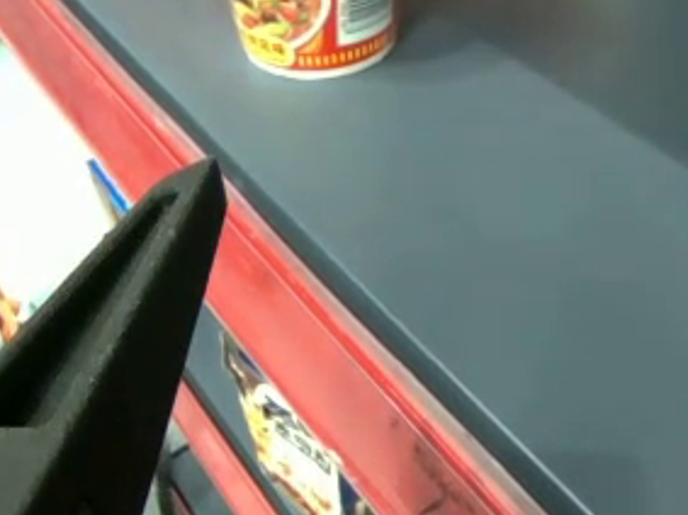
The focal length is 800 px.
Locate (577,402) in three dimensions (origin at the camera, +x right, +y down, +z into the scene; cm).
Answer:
(6.2, 3.8, 20.5)

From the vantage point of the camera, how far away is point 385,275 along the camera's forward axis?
9.42 inches

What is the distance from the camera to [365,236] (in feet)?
0.820

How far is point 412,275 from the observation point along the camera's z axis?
0.778ft

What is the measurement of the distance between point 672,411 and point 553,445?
0.033 meters

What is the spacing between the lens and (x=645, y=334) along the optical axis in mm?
214

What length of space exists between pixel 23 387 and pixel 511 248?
173 mm

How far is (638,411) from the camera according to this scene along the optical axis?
0.200 meters

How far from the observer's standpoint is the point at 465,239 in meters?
0.244

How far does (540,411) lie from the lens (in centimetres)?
20.4

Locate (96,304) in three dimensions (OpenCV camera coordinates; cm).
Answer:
(-2.8, 0.5, 9.8)

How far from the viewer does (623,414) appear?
200mm

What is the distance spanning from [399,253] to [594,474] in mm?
87
